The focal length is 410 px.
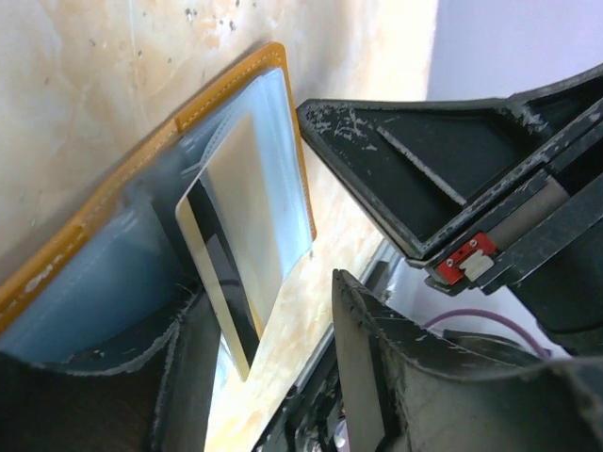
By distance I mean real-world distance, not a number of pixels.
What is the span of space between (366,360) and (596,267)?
102 mm

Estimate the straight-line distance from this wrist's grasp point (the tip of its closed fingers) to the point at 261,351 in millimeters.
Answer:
78

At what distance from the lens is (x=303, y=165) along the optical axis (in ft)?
0.635

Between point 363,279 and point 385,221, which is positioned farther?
point 363,279

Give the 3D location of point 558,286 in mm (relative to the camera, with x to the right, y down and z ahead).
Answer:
(91, 22, 150)

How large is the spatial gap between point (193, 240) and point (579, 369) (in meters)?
0.092

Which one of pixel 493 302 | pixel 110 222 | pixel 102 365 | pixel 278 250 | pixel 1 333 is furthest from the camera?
pixel 493 302

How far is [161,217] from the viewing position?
0.391 ft

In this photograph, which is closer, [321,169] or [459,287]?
[459,287]

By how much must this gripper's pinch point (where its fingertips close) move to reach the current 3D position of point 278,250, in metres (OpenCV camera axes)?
(0.000, -0.009, 0.028)

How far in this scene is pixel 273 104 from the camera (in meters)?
0.154

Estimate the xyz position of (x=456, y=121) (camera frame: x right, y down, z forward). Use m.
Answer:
(0.060, -0.041, 0.162)

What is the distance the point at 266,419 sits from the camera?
0.781 feet

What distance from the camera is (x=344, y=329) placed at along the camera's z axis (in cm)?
11.7

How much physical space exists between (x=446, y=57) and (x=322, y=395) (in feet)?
1.292

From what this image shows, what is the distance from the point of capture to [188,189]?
109 millimetres

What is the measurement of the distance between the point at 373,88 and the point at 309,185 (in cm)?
10.3

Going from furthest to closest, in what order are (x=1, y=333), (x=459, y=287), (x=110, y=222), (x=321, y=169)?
(x=321, y=169)
(x=459, y=287)
(x=110, y=222)
(x=1, y=333)

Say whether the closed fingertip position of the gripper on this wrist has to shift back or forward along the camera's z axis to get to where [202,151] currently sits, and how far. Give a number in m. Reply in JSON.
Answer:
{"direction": "back", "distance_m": 0.023}

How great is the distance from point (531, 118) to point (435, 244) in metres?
0.057

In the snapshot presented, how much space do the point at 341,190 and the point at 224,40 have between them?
0.149 m

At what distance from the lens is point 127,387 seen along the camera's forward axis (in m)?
0.055

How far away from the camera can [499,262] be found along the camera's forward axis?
135 millimetres

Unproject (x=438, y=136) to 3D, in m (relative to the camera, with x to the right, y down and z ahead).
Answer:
(0.053, -0.035, 0.162)

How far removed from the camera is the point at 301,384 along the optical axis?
27.6cm

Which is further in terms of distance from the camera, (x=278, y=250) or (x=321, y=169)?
(x=321, y=169)

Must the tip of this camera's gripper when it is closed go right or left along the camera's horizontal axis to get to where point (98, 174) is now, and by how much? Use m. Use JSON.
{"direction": "left", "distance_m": 0.042}
